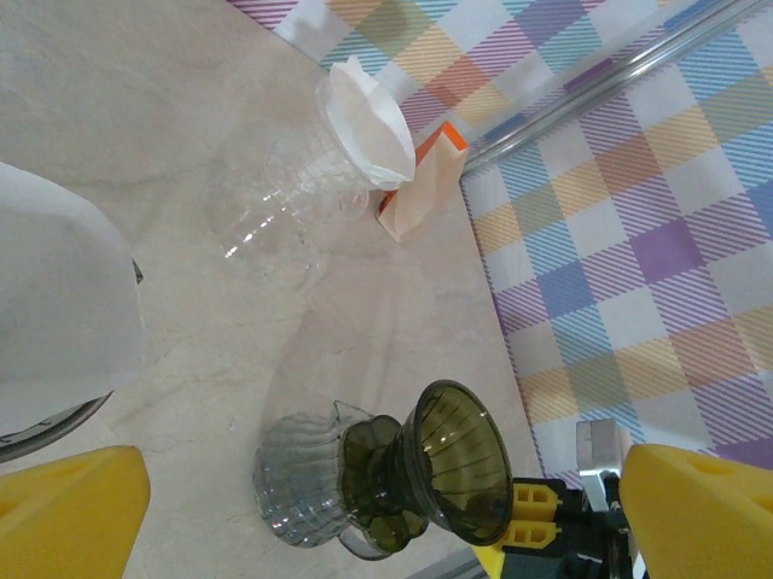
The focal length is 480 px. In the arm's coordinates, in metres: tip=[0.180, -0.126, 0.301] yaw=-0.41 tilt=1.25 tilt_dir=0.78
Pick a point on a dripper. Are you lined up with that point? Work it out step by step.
Dripper: pixel (449, 465)
Where the gripper would land if it went straight down: left of the picture
Gap right in the picture ~ 0.232 m
Gap up in the picture ~ 0.074 m
Picture right, in the arm's axes = (cos(yaw), sin(yaw)) = (cos(-0.41), sin(-0.41)) = (0.917, -0.399)
Picture up, in the arm's axes = (-sin(yaw), cos(yaw)) = (0.399, 0.917)
Move = gap right * picture right + gap up * picture up = 0.232 * (0.917, -0.399) + 0.074 * (0.399, 0.917) = (0.242, -0.025) m
Target = tip + move = (0.180, -0.126) + (0.242, -0.025) = (0.422, -0.151) m
Length of the move = sqrt(0.242**2 + (-0.025)**2) = 0.243 m
Lined up (within 0.02 m)? 0.243 >= 0.02, so no
